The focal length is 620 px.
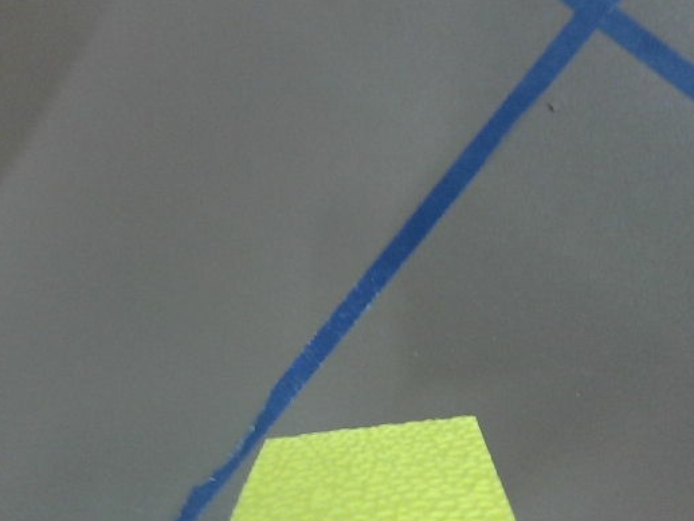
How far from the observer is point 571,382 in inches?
9.83

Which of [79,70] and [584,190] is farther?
[79,70]

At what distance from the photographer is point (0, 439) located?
287mm

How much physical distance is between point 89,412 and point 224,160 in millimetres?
132

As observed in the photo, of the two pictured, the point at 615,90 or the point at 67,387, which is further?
the point at 67,387

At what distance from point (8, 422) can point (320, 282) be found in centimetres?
16.5

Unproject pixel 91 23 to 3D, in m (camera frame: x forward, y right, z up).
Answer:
(0.277, -0.114, 0.106)

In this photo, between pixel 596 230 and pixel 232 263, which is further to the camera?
pixel 232 263

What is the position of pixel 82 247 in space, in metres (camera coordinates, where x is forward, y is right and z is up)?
(0.279, -0.121, 0.006)

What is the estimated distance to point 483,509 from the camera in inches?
5.00

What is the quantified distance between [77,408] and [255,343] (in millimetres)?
92

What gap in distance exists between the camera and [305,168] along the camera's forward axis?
0.866 ft

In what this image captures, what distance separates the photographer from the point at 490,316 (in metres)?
0.254

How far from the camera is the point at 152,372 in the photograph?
10.84 inches

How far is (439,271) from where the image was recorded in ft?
0.842

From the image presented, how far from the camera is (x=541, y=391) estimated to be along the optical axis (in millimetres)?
251

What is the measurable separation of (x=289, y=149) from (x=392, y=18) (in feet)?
0.223

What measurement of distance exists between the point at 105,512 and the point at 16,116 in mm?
188

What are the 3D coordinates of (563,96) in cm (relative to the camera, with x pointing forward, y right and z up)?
(24.9, 8.5, 6.5)

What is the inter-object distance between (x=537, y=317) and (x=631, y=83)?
0.097 m

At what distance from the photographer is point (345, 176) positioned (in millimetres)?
261
